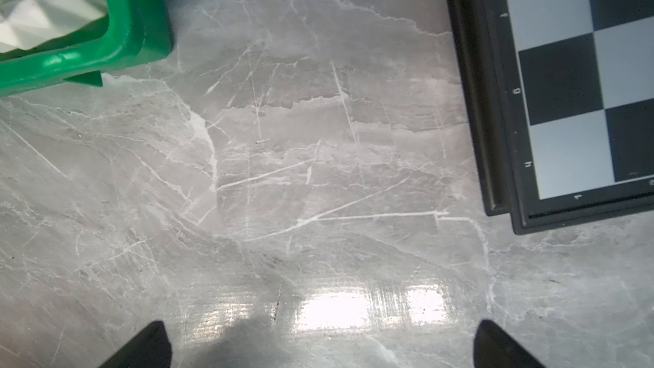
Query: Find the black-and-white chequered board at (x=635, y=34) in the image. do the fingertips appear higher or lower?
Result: lower
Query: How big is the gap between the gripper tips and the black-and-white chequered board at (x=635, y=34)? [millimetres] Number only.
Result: 194
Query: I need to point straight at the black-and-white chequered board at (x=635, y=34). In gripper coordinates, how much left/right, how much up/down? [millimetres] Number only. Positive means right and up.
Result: [150, 72]
